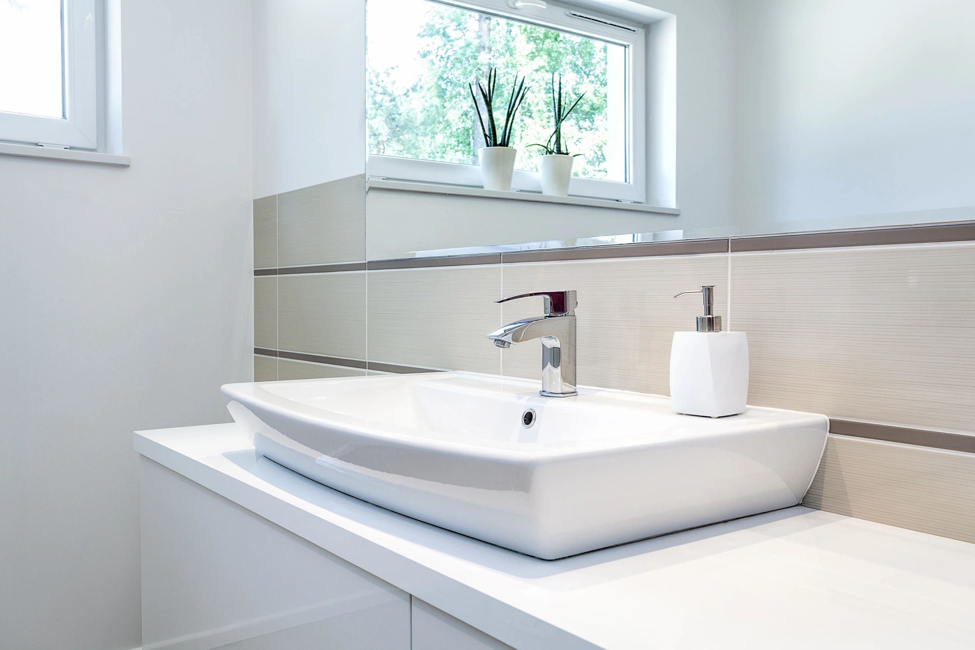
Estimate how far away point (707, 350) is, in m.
0.789
